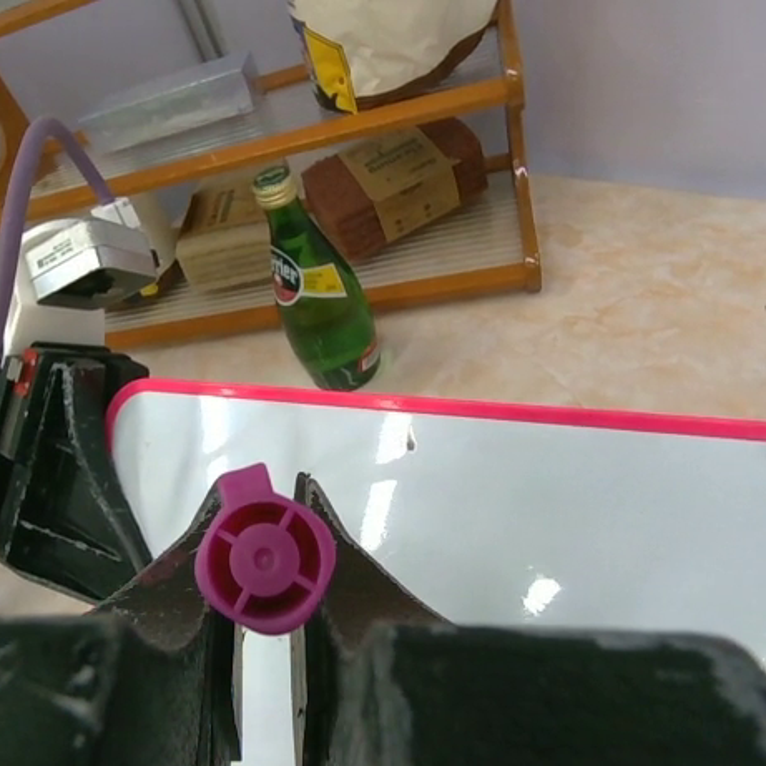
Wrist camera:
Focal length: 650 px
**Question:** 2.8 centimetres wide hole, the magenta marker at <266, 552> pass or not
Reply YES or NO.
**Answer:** YES

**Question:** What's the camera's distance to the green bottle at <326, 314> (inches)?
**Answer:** Looks like 18.6 inches.

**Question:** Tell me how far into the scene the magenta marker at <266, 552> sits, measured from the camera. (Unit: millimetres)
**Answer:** About 77 millimetres.

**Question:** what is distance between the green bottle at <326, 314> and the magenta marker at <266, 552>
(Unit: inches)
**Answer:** Roughly 16.0 inches.

